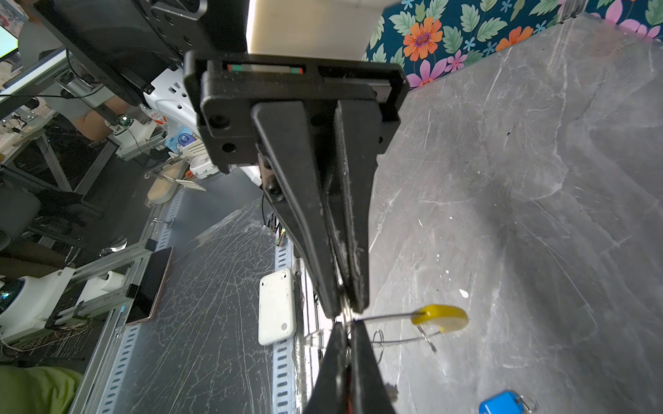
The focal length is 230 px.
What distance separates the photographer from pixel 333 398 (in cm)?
5.9

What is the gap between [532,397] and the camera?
0.266 metres

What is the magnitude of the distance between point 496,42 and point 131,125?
1.404 metres

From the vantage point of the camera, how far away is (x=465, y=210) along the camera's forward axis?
406 millimetres

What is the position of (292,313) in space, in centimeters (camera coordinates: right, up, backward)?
(-9.1, -17.5, -38.3)

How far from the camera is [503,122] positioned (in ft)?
1.555

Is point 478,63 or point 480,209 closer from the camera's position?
point 480,209

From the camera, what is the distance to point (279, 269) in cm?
46.4

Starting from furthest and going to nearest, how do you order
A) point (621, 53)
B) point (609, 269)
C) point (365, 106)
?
point (621, 53) → point (609, 269) → point (365, 106)

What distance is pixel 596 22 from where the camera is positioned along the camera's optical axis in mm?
537

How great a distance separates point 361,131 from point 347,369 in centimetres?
8.1

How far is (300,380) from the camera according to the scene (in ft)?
1.145

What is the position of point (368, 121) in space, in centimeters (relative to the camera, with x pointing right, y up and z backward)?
(0.9, 3.2, -10.2)

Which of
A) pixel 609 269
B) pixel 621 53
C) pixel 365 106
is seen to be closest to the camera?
pixel 365 106

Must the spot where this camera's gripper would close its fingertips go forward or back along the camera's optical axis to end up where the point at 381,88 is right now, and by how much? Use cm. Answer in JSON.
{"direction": "forward", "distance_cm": 2.7}

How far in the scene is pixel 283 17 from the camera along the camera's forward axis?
0.089m

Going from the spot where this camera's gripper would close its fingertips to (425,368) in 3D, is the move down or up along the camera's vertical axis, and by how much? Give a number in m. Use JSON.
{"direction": "down", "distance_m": 0.162}

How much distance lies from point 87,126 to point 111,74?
1101 mm

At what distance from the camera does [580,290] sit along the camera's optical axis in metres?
0.300

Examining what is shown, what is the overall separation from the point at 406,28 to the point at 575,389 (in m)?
0.694

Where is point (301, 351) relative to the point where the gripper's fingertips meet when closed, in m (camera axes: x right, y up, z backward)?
(-0.072, -0.177, -0.277)

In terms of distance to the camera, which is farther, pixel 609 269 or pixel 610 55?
pixel 610 55

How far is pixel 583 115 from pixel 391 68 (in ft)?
1.693

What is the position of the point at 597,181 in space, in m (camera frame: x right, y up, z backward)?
(0.386, 0.026, -0.359)

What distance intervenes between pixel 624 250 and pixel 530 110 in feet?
0.928

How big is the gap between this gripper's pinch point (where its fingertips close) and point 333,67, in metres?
0.109
